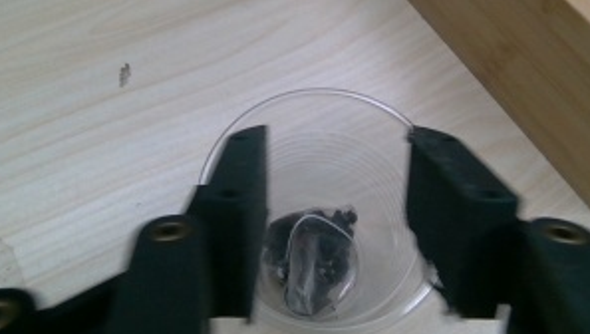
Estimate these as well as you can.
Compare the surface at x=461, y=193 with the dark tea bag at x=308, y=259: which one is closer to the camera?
surface at x=461, y=193
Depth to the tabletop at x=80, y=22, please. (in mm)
259
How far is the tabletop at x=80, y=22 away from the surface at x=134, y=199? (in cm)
12.4
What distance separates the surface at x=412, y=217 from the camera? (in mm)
103
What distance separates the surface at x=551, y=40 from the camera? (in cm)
19.2
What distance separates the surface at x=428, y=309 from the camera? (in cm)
19.6
